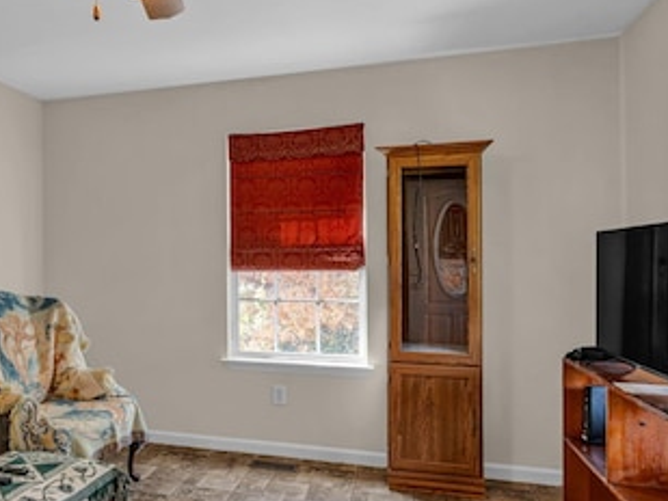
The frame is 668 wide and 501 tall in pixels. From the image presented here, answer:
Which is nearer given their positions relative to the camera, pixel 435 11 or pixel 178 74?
pixel 435 11

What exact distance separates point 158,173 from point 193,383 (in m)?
1.53

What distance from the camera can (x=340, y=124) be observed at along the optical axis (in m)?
4.06

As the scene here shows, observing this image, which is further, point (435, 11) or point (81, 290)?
point (81, 290)

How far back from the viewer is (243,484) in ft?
11.7

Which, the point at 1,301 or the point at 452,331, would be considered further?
the point at 452,331

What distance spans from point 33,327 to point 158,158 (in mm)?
1523

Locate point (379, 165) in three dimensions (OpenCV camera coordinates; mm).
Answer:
(245, -538, 4011)

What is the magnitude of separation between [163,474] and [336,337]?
1.43 metres

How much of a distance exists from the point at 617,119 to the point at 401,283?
1.52 m

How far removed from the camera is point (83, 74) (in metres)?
3.75

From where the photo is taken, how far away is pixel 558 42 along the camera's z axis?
3.89 meters

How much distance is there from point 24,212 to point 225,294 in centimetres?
161

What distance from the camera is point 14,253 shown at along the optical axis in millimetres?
3921

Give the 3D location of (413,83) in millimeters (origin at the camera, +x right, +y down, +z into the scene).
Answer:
(449, -1040, 4001)

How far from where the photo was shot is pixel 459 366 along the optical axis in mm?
3645

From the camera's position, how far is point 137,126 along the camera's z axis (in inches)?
167

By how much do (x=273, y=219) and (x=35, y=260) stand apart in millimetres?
1841

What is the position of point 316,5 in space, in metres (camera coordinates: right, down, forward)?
(-0.11, -1.20, 3.03)

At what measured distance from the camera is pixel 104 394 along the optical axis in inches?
131

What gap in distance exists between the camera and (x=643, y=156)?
11.8ft
